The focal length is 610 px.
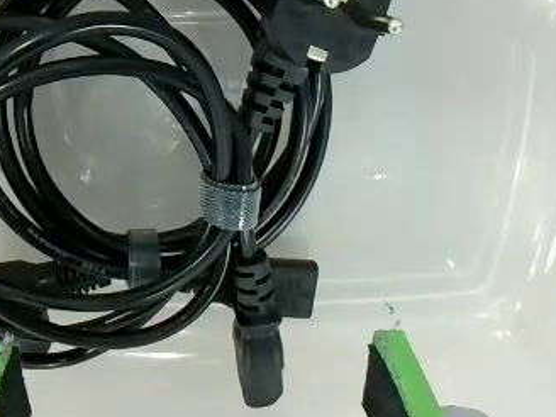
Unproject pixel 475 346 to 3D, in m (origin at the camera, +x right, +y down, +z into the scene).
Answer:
(0.094, 0.065, 0.276)

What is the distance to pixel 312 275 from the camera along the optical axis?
0.782 ft

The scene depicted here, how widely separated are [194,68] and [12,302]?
0.305 ft

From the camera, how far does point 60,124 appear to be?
0.712 ft

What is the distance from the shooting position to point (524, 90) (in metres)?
0.24

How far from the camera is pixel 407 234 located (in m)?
0.26

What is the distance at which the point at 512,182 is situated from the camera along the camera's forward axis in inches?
10.08

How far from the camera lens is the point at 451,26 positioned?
0.22 meters

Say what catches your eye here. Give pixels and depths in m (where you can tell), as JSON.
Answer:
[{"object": "power cable", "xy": [82, 182]}, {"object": "grey band", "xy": [231, 202]}, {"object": "angled connector", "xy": [265, 341], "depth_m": 0.219}]

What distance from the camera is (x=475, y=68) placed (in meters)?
0.23

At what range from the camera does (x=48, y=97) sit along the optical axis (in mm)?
211

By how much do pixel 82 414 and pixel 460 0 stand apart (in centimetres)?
21.9

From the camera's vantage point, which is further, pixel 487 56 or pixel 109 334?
pixel 487 56

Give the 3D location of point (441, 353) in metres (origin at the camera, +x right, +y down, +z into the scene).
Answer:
(0.077, 0.067, 0.274)

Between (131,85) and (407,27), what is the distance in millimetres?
104

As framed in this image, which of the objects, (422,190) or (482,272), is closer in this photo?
(422,190)

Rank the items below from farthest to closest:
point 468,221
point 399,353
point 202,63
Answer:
point 468,221
point 202,63
point 399,353

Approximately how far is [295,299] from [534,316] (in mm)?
122
